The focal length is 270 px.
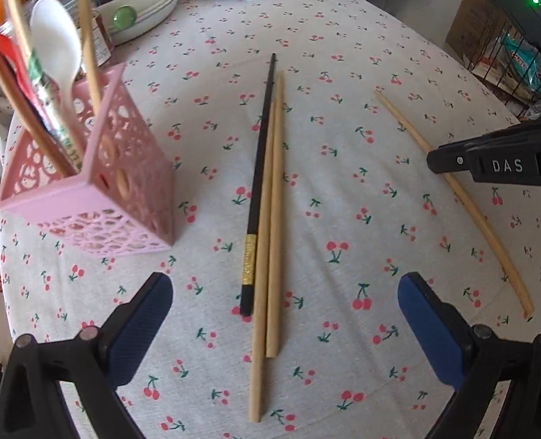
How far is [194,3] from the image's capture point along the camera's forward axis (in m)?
0.305

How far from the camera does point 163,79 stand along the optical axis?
0.786 feet

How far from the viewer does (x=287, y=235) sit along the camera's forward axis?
0.174 m

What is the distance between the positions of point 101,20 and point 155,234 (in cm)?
26.1

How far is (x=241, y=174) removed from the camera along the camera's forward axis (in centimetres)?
19.4

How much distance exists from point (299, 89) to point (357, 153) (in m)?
0.084

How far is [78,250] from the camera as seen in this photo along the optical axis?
0.582 feet

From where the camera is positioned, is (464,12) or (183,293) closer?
(183,293)

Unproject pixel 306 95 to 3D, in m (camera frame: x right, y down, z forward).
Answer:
(0.031, -0.111, 0.221)

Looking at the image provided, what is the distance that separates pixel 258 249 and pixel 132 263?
0.092 m

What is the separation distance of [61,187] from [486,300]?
0.839 ft

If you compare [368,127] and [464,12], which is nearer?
[368,127]

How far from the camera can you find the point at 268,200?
181mm

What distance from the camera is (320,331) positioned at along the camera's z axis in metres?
0.151

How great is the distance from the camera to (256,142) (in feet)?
0.670

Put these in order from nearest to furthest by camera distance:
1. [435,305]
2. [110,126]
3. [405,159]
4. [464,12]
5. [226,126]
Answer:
1. [435,305]
2. [110,126]
3. [405,159]
4. [226,126]
5. [464,12]

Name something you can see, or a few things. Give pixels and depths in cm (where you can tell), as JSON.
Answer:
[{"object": "pink perforated plastic utensil holder", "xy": [120, 186], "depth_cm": 11.5}, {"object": "black chopstick", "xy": [258, 186], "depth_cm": 18.5}, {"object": "white spoon", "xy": [57, 42]}]

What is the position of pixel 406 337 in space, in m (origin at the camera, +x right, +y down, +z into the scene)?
(0.085, 0.077, 0.144)
